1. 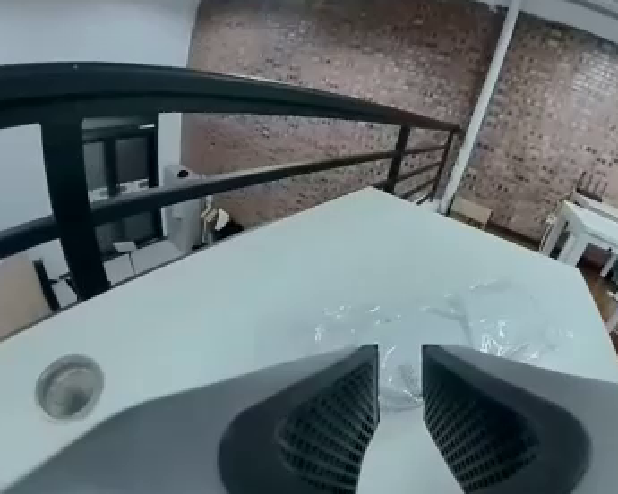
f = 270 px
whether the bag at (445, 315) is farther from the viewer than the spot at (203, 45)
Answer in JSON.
{"answer": false}
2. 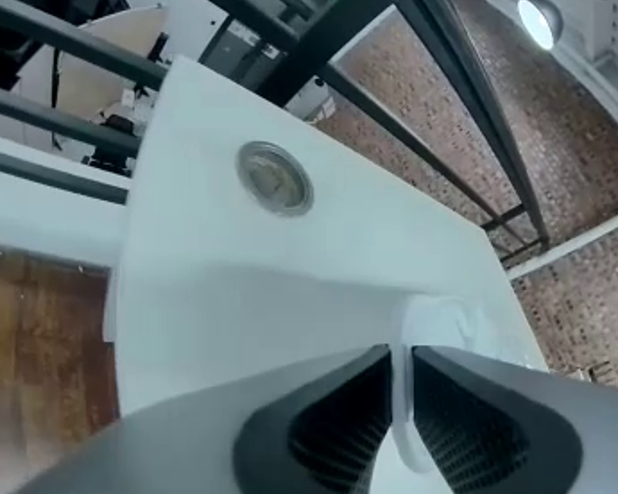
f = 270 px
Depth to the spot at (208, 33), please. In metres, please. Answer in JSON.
{"answer_m": 4.26}
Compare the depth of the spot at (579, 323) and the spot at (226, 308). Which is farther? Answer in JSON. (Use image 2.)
{"answer": "spot at (579, 323)"}
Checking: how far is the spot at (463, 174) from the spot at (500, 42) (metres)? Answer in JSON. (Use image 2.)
{"answer_m": 2.28}
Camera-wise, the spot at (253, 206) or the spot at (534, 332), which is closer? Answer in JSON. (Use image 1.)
{"answer": "spot at (534, 332)"}
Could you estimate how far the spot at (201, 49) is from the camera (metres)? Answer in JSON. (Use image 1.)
{"answer_m": 4.67}
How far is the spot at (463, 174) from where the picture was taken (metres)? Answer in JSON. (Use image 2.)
{"answer_m": 2.97}
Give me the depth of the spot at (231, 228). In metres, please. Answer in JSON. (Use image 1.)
{"answer_m": 4.95}
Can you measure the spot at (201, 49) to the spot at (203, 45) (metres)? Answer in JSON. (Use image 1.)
{"answer_m": 0.09}
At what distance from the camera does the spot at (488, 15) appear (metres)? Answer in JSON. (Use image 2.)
{"answer_m": 2.78}
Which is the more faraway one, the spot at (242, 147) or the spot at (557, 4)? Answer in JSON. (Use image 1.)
{"answer": "spot at (242, 147)"}
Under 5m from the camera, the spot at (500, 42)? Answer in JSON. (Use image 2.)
{"answer": true}
